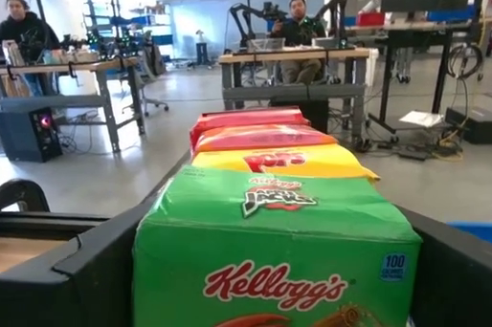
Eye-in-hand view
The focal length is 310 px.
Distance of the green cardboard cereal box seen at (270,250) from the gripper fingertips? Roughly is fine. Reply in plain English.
Something like 3 cm.
